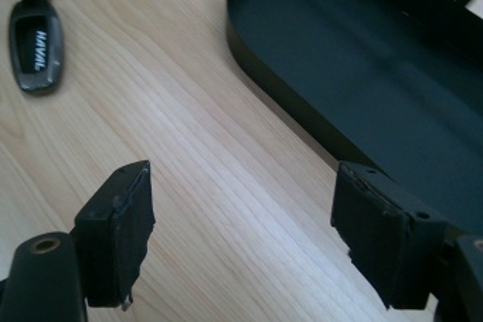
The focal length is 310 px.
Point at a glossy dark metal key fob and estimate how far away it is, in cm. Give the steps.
Pixel: (36, 43)
Opposite edges: (10, 44), (63, 44)
Apparent span = 63 − 10 = 53 px
True span ≈ 4.0 cm
Depth = focal length × true span ÷ apparent span = 310 × 4.0 ÷ 53 = 23.4 cm
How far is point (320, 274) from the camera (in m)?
0.196
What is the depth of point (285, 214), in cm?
21.0
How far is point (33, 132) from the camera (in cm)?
23.0
